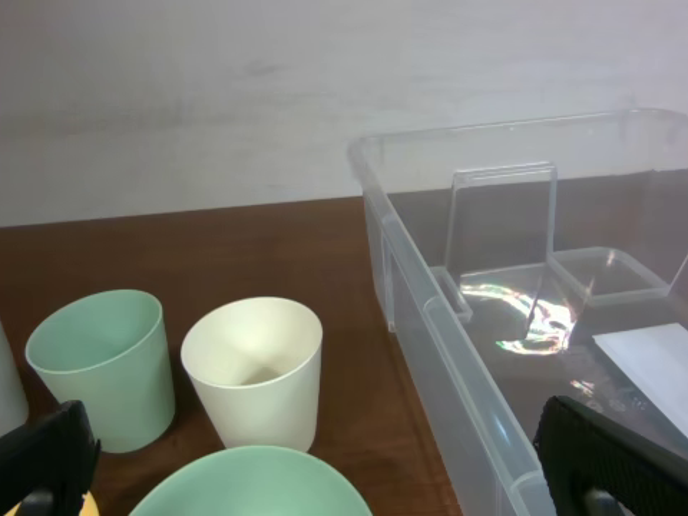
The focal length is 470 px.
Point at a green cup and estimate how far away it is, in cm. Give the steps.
Position in the image: (72, 353)
Opposite edges: (72, 304), (166, 427)
Size in pixels = √((166 - 72)² + (427 - 304)²) = 155 px
Actual size ≈ 10.0 cm
Distance from the camera = focal length × actual size / size in pixels = 470 × 10.0 / 155 = 30.3 cm
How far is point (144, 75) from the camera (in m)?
0.554
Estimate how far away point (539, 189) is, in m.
0.414
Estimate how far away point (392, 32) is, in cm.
54.1
